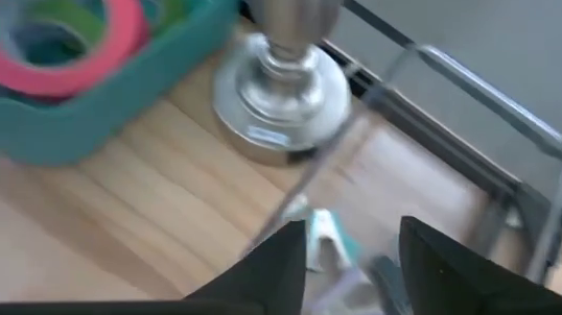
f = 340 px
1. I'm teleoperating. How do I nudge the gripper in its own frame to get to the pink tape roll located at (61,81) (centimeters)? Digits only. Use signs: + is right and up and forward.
[-19.7, 3.3, 14.8]
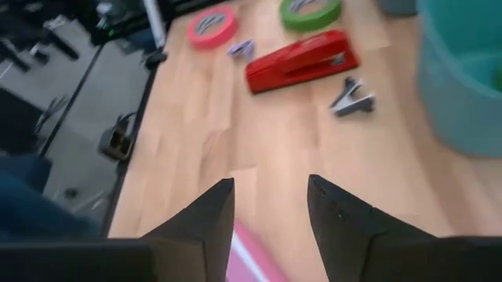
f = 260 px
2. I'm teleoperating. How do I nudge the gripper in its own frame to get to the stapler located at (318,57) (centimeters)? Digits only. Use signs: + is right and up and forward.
[9.4, 4.1, 31.1]
